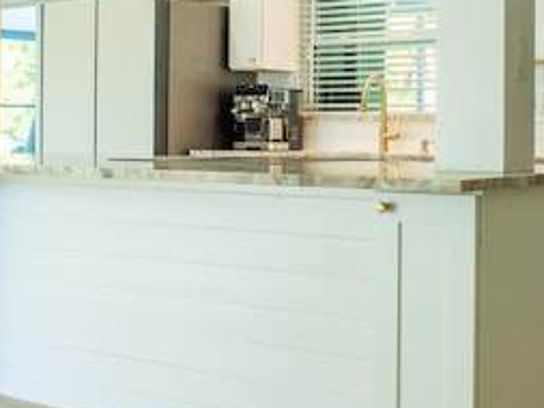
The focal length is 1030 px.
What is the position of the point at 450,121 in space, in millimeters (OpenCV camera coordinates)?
(475, -221, 2723)

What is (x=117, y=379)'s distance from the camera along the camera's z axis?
11.6 feet

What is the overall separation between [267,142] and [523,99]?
3107 mm

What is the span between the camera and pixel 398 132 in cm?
563

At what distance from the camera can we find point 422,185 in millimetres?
2364

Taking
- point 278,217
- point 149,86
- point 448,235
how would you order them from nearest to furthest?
1. point 448,235
2. point 278,217
3. point 149,86

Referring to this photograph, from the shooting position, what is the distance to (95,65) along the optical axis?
19.2ft

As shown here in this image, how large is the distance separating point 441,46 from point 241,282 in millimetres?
984

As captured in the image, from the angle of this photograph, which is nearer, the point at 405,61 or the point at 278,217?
the point at 278,217

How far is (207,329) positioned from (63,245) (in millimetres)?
726

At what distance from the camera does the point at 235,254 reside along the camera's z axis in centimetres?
320

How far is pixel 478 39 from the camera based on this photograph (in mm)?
2655

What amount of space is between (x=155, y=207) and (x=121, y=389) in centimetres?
64

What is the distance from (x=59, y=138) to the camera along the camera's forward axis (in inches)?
236

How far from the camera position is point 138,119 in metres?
5.65

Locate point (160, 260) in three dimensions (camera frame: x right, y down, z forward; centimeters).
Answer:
(-37, 19, 341)

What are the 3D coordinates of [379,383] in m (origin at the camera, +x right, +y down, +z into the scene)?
(0.27, 0.45, 2.63)

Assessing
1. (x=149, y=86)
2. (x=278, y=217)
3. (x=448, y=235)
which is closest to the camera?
(x=448, y=235)

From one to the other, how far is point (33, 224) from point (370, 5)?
8.76ft

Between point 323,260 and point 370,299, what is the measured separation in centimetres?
19

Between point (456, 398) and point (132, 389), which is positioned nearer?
point (456, 398)

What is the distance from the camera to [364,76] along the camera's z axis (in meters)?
5.81

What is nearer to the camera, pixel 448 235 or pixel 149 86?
pixel 448 235
